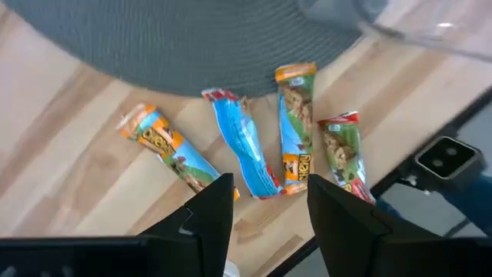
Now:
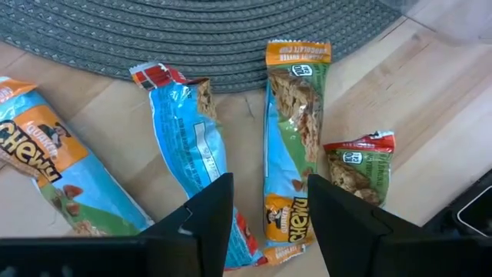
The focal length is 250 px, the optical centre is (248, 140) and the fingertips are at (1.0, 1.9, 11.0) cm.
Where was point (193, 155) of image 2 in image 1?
[240, 135]
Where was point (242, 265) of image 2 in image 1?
[272, 194]
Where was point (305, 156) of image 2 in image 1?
[303, 130]
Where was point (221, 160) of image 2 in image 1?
[255, 136]
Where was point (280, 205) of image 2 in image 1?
[292, 159]
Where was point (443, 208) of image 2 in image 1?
[408, 155]
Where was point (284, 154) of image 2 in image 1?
[291, 129]
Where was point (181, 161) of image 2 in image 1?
[234, 139]
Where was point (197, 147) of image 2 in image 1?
[242, 131]
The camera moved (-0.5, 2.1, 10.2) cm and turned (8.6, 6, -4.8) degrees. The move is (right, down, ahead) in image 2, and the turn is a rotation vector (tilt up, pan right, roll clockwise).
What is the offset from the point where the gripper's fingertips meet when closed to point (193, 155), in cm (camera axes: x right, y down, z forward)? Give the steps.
Same point in image 1: (240, 135)
Lens distortion: small
Corrected for the turn = (240, 135) rotated by (-8.6, -6, 4.8) degrees = (212, 171)
Shift in x = 212 - 193 = 19 px
Pixels from centre = 212 - 248 = -36 px
Depth = (focal length * move right - pixels from centre * move ahead) / shift = (250 * (-0.5) - (-36) * 10.2) / 19 = (-125 - (-367.2)) / 19 = 242.2 / 19 = 12.7 cm
Right of the camera = (x - centre x) * depth / focal length = (193 - 248) * 12.7 / 250 = -2.8 cm
Down from the camera = (y - centre y) * depth / focal length = (155 - 140) * 12.7 / 250 = 0.8 cm
Offset = (right, down, depth) - fingertips = (-2.8, 0.8, 12.7) - (1.0, 1.9, 11.0) = (-3.8, -1.1, 1.7) cm
Would the fingertips close on that exact spot? no
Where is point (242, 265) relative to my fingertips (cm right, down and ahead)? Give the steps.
Same point in image 1: (272, 194)
Lens distortion: small
Corrected for the turn = (272, 194) rotated by (-8.6, -6, 4.8) degrees = (240, 235)
Shift in y = 235 - 265 = -30 px
Pixels from centre = 235 - 140 = 95 px
Depth = (focal length * move down - pixels from centre * move ahead) / shift = (250 * 2.1 - 95 * 10.2) / (-30) = (525 - 969) / (-30) = -444 / (-30) = 14.8 cm
Right of the camera = (x - centre x) * depth / focal length = (242 - 248) * 14.8 / 250 = -0.4 cm
Down from the camera = (y - centre y) * depth / focal length = (265 - 140) * 14.8 / 250 = 7.4 cm
Offset = (right, down, depth) - fingertips = (-0.4, 7.4, 14.8) - (1.0, 1.9, 11.0) = (-1.4, 5.5, 3.8) cm
Would the fingertips close on that exact spot? no
